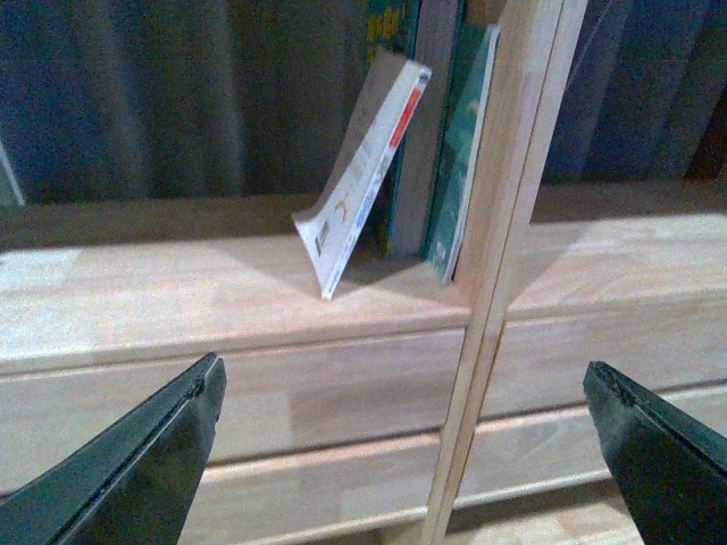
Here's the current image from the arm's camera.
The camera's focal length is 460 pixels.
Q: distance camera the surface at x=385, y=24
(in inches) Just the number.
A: 17.6
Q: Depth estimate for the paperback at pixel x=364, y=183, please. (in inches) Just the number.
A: 15.0
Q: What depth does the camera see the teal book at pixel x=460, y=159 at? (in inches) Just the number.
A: 15.4
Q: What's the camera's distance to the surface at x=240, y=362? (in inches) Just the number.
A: 14.8
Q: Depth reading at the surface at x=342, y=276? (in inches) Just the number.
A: 17.6
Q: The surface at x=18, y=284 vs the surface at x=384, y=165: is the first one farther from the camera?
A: yes
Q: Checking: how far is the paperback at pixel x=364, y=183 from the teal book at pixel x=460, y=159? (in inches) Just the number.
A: 3.4
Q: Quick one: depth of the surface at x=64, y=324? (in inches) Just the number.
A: 14.4
